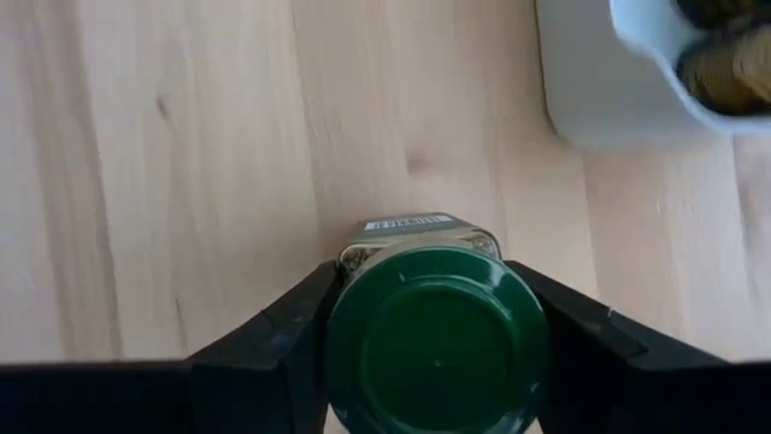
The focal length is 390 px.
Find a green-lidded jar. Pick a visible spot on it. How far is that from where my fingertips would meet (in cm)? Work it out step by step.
Where the fingertips would meet: at (424, 283), depth ≈ 10.9 cm
Green-lidded jar: at (437, 339), depth ≈ 7.3 cm
Ahead = object depth - fingertip depth = 7.3 - 10.9 = -3.6 cm
Right of the fingertips ≈ -0.1 cm
Down from the fingertips ≈ 0.4 cm
Total distance = √(ahead² + right² + down²) = √((-3.6)² + (-0.1)² + 0.4²) = 3.6 cm
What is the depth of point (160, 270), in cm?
17.8
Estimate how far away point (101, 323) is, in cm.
17.4
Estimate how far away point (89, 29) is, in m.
0.175
